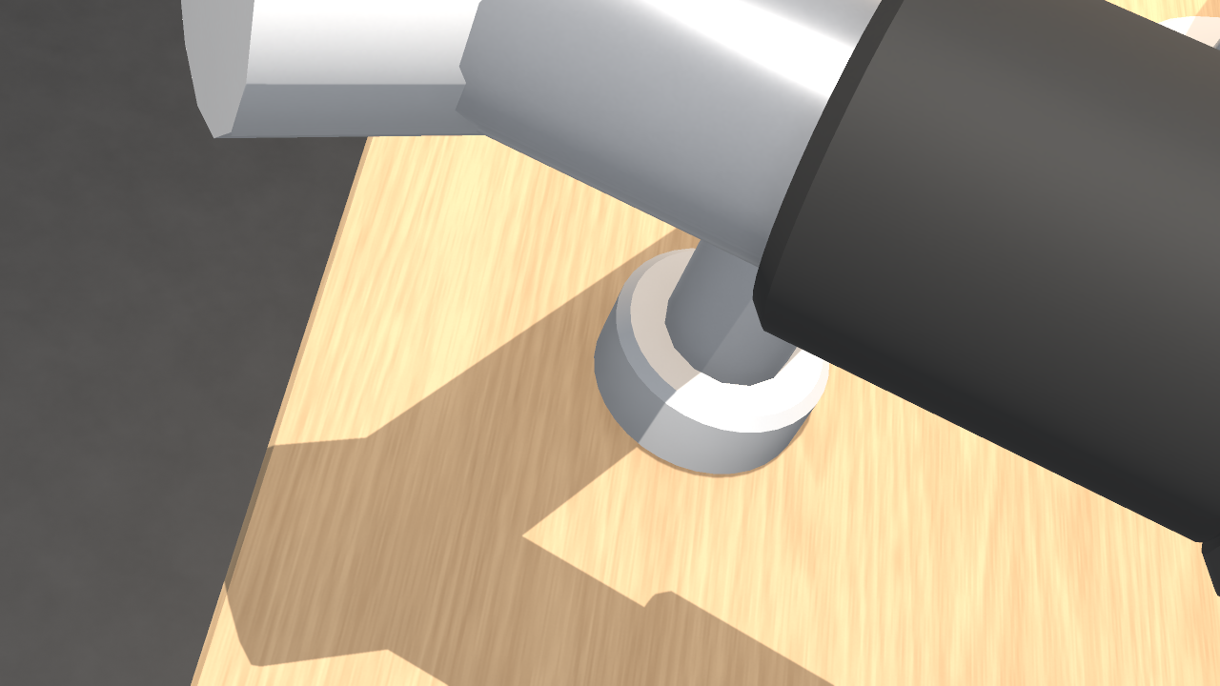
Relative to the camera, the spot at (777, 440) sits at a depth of 0.59 metres.
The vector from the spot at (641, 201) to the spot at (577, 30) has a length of 0.03 metres.
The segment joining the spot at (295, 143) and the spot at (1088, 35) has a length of 1.64 metres.
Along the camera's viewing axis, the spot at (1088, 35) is 0.22 metres out.
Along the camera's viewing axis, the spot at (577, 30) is 0.23 metres out.
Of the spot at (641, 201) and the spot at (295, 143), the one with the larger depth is the spot at (295, 143).
